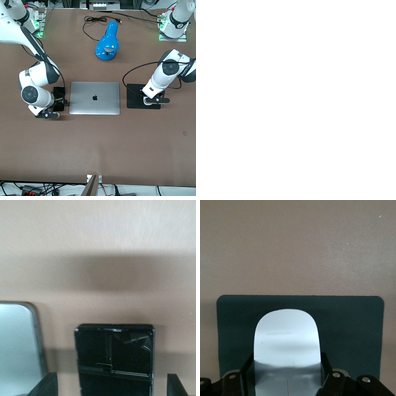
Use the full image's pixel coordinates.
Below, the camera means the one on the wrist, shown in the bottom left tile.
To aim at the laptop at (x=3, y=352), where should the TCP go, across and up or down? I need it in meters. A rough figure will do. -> 0.11 m to the left / 0.02 m up
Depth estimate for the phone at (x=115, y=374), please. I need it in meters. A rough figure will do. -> 0.17 m
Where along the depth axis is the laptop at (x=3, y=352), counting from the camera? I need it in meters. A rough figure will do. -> 0.17 m
